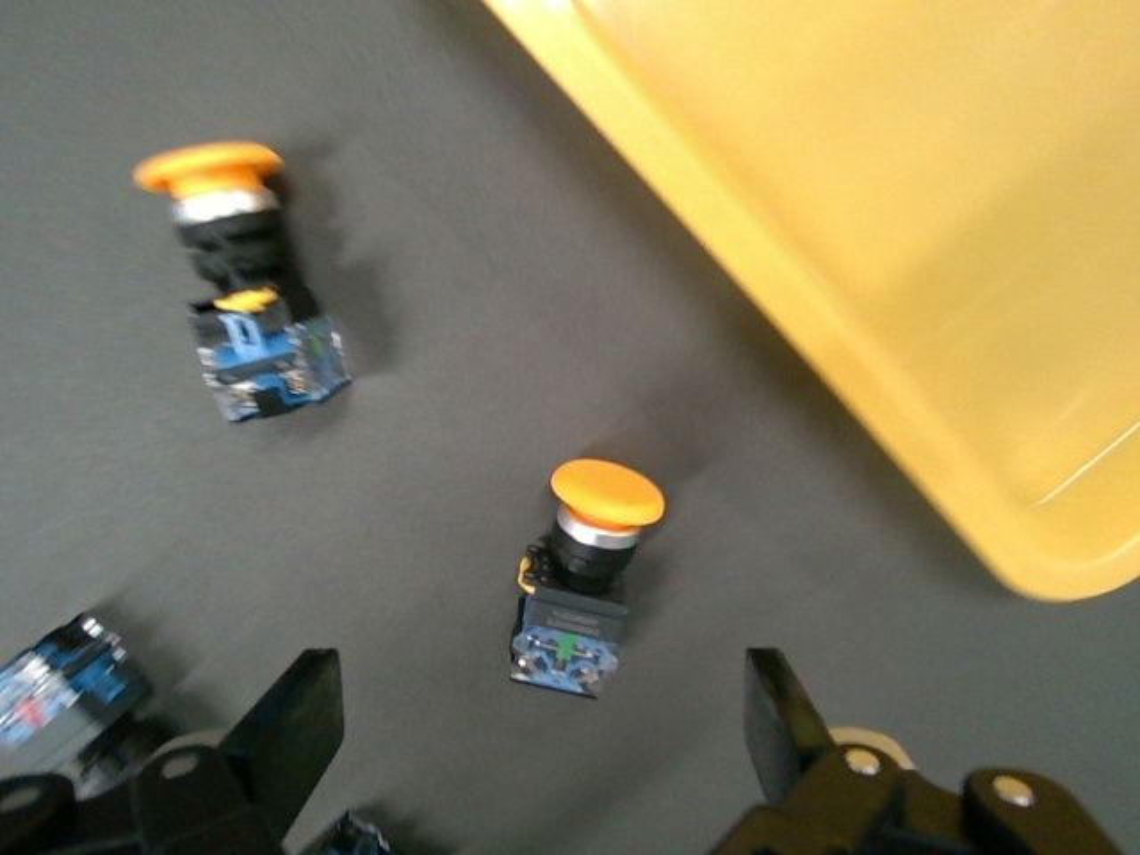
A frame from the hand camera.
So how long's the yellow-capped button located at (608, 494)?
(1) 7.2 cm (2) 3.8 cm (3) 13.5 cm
2
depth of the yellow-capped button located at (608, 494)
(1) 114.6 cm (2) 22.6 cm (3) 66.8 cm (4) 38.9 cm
2
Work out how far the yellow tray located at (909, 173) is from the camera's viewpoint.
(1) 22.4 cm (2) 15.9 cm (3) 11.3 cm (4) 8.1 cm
1
